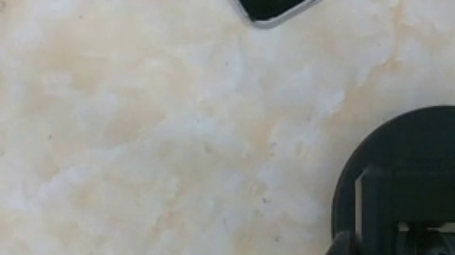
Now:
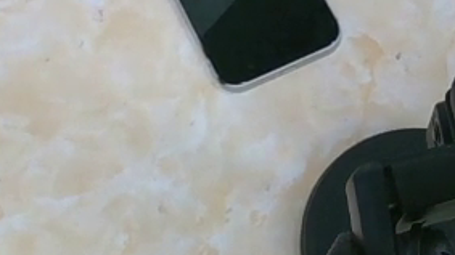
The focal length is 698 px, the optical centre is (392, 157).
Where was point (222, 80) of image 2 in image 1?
[252, 18]
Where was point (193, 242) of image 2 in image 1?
[242, 179]
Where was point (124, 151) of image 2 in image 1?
[166, 97]
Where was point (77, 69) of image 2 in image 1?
[111, 22]
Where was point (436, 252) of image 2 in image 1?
on the gripper
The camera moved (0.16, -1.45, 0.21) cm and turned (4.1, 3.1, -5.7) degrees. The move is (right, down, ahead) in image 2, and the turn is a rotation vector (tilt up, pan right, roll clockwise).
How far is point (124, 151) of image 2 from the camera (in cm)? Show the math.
Same point in image 1: (166, 97)
Lens distortion: small
Without the rotation = (166, 97) rotated by (-4.1, -3.1, 5.7) degrees = (129, 122)
Shift in y = 122 - 151 = -29 px
Pixels from centre = 122 - 157 = -35 px
Depth = (focal length · move down - pixels from centre · move ahead) / shift = (698 · (-1.45) - (-35) · 0.21) / (-29) = (-1012.1 - (-7.35)) / (-29) = -1004.75 / (-29) = 34.6 cm
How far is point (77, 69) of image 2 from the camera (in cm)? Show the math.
Same point in image 1: (111, 22)
Lens distortion: small
Without the rotation = (111, 22) rotated by (-4.1, -3.1, 5.7) degrees = (83, 41)
Shift in y = 41 - 69 = -28 px
Pixels from centre = 41 - 157 = -116 px
Depth = (focal length · move down - pixels from centre · move ahead) / shift = (698 · (-1.45) - (-116) · 0.21) / (-28) = (-1012.1 - (-24.36)) / (-28) = -987.74 / (-28) = 35.3 cm
